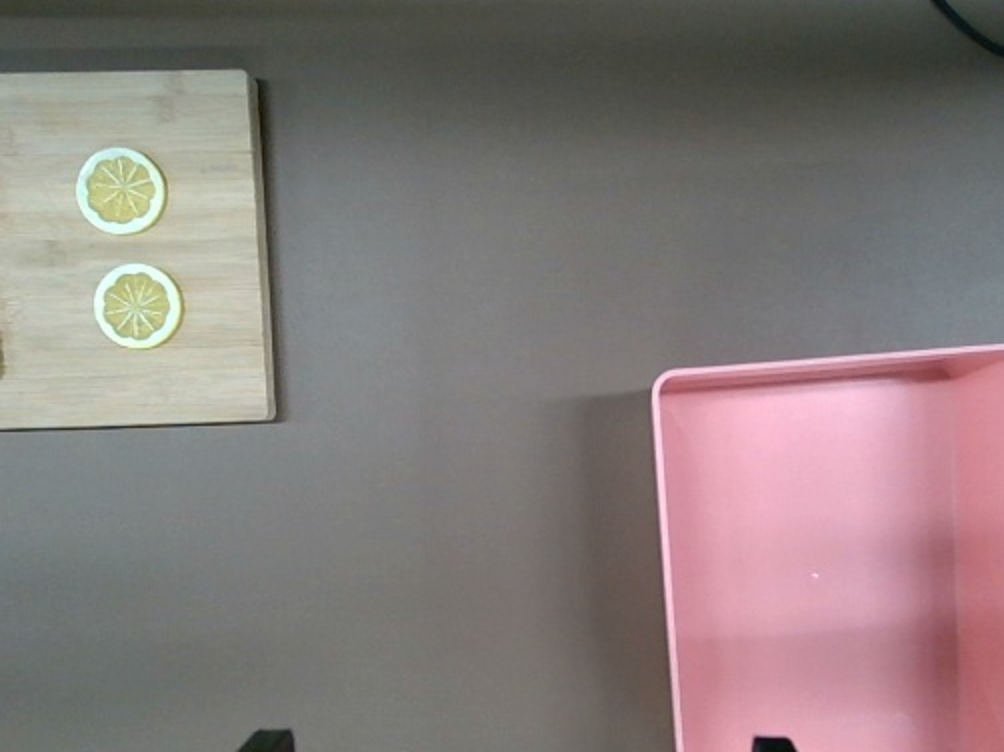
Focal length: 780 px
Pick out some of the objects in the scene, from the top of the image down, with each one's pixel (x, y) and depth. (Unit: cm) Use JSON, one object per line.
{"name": "lemon slice", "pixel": [119, 191], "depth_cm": 52.4}
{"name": "lemon slice", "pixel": [139, 307], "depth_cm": 53.1}

